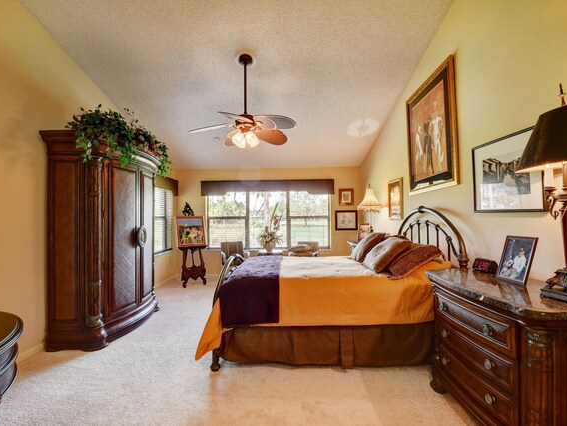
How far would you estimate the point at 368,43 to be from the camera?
289cm

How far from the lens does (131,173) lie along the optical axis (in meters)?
3.10

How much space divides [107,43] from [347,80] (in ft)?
9.37

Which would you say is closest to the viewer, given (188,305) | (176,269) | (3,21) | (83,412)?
(83,412)

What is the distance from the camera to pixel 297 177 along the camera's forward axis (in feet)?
18.7

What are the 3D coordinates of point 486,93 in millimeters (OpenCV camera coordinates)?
(1655, -974, 2171)

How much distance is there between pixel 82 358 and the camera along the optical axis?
243cm

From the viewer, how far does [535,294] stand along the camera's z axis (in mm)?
1417

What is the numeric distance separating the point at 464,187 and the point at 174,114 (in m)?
3.85

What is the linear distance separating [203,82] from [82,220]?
2180mm

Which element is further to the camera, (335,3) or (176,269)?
(176,269)

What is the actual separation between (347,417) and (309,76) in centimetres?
349

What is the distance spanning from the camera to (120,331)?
2.85 meters

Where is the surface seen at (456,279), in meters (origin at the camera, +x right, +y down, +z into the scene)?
(1.17, 0.45, 1.80)

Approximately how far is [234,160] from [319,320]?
3907 mm

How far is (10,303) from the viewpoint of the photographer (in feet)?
7.56

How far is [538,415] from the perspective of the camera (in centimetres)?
124

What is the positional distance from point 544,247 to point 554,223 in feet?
0.56

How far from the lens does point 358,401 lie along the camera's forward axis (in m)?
1.90

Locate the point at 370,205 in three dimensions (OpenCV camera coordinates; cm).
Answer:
(136, -12, 410)

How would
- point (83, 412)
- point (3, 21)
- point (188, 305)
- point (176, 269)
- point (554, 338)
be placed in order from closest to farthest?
point (554, 338), point (83, 412), point (3, 21), point (188, 305), point (176, 269)

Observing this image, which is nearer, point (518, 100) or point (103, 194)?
point (518, 100)

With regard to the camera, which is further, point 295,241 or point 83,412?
point 295,241
